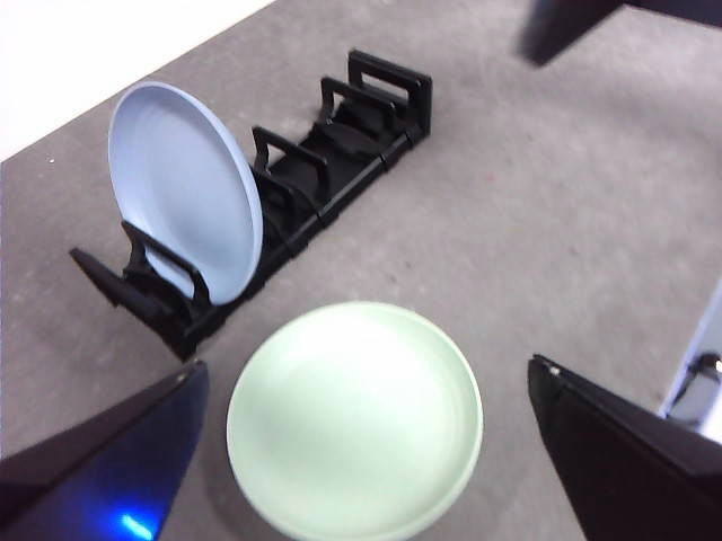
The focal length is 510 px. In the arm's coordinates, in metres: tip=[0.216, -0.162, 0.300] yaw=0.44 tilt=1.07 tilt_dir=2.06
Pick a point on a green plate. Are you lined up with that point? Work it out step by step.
Green plate: at (355, 418)
Spot straight below the gripper: below the image
Offset right in the image ≈ -0.037 m
Offset up in the image ≈ 0.115 m
Image right, in the arm's axes = (cos(yaw), sin(yaw)) = (cos(0.44), sin(0.44)) = (0.905, 0.426)
Image up, in the arm's axes = (-sin(yaw), cos(yaw)) = (-0.426, 0.905)
Move = offset right × image right + offset up × image up = -0.037 × (0.905, 0.426) + 0.115 × (-0.426, 0.905) = (-0.082, 0.088) m
Goal = tip + move = (0.216, -0.162) + (-0.082, 0.088) = (0.134, -0.074) m
Length of the move = √((-0.082)² + 0.088²) = 0.120 m
Lined up (within 0.02 m)? 0.120 ≥ 0.02, so no
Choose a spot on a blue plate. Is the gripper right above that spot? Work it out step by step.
Blue plate: at (186, 186)
Spot straight below the gripper: below the image
Offset right in the image ≈ -0.182 m
Offset up in the image ≈ 0.299 m
Image right, in the arm's axes = (cos(yaw), sin(yaw)) = (cos(0.44), sin(0.44)) = (0.905, 0.426)
Image up, in the arm's axes = (-sin(yaw), cos(yaw)) = (-0.426, 0.905)
Move = offset right × image right + offset up × image up = -0.182 × (0.905, 0.426) + 0.299 × (-0.426, 0.905) = (-0.292, 0.193) m
Goal = tip + move = (0.216, -0.162) + (-0.292, 0.193) = (-0.076, 0.031) m
Length of the move = √((-0.292)² + 0.193²) = 0.350 m
Lined up (within 0.02 m)? 0.350 ≥ 0.02, so no
